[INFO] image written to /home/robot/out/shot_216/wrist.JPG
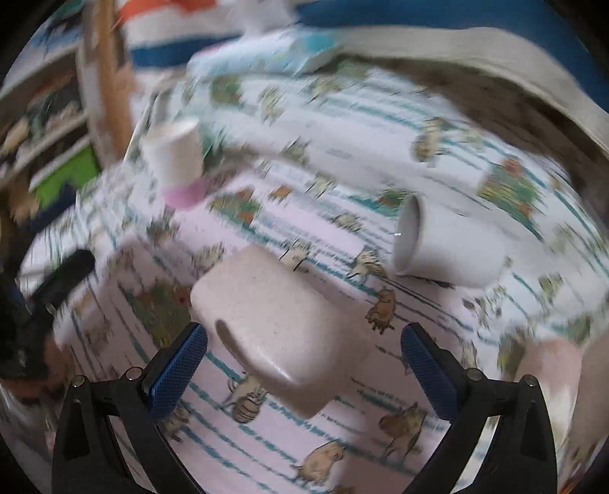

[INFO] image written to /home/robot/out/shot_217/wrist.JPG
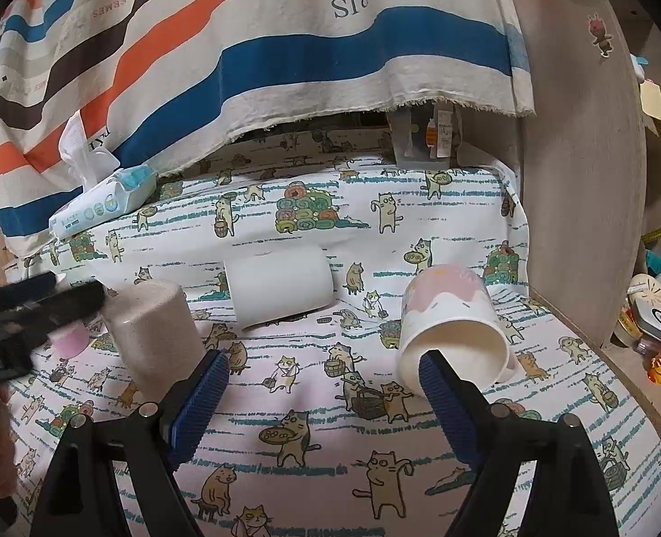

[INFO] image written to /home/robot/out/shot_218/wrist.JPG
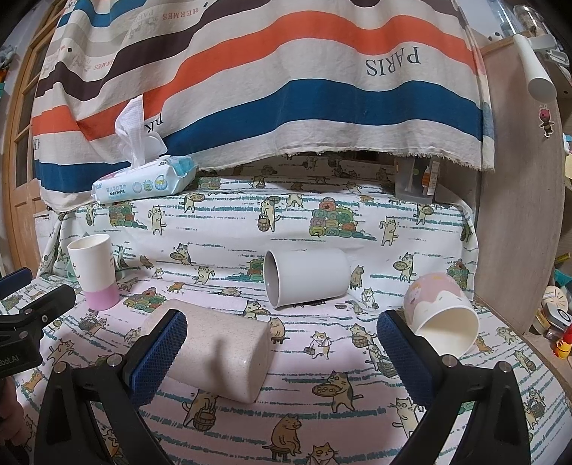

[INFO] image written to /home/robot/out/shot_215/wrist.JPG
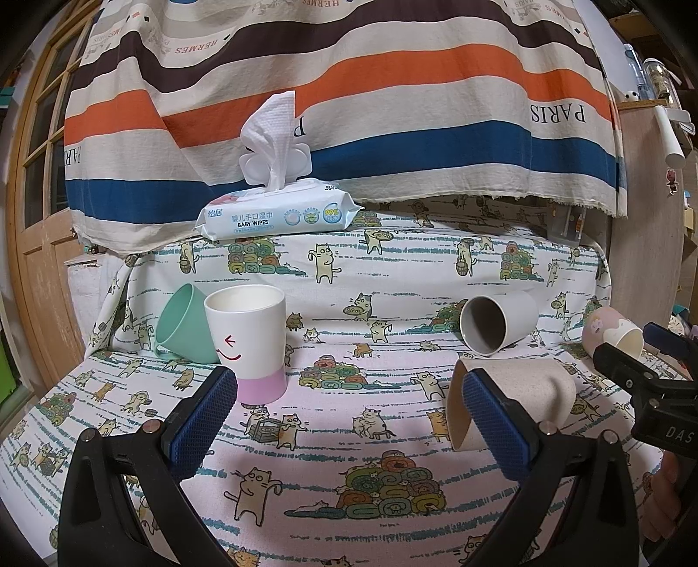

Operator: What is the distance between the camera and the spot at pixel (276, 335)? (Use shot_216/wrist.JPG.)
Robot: Approximately 116 millimetres.
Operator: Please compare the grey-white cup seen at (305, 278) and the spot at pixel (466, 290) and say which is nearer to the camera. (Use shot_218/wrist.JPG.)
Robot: The grey-white cup seen at (305, 278).
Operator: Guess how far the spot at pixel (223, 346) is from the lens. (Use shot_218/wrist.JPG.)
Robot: Approximately 148 millimetres.
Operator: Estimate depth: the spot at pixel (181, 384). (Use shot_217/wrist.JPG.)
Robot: Approximately 83 millimetres.
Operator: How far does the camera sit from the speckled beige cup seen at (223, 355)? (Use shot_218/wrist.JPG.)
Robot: Approximately 143 millimetres.
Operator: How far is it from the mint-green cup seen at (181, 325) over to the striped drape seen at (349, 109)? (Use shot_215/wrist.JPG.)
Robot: Approximately 370 millimetres.
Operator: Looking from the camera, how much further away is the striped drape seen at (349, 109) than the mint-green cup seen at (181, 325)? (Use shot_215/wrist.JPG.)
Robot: Approximately 79 millimetres.
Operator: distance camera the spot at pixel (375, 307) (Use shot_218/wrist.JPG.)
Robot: Approximately 355 millimetres.
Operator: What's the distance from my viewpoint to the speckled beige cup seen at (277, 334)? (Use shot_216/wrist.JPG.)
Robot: Approximately 116 millimetres.
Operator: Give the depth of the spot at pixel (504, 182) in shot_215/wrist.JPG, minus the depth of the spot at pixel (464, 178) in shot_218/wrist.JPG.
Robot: -69 millimetres.
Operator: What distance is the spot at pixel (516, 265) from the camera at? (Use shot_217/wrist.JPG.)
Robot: Approximately 343 millimetres.
